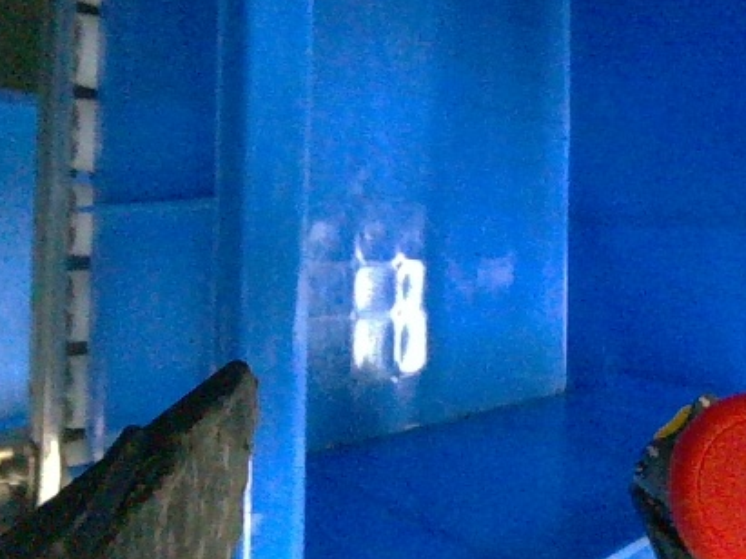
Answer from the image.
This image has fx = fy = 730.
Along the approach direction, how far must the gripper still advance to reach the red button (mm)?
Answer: Still 12 millimeters.
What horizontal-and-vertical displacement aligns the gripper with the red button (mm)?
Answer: Slide 38 millimeters right and 38 millimeters down.
